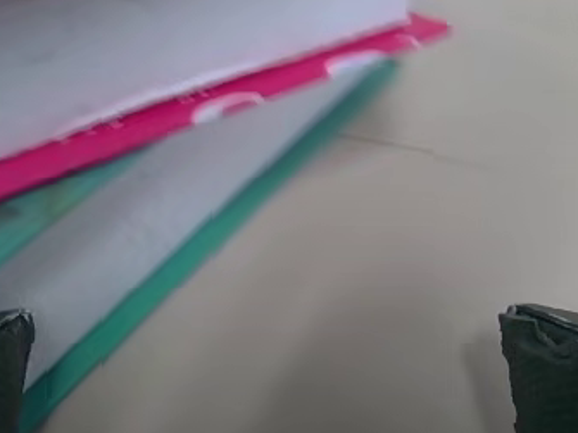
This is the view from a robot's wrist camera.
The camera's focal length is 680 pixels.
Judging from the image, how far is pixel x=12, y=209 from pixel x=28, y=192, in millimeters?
Close to 3 millimeters.
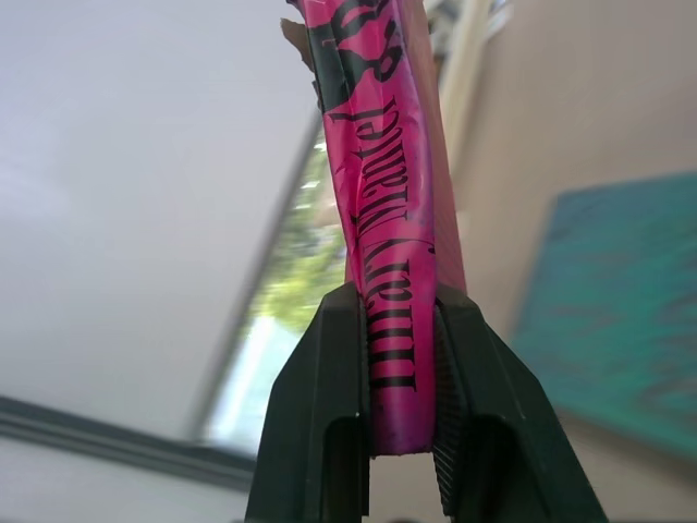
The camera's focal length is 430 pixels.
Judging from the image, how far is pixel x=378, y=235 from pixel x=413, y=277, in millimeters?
Close to 11 millimeters.
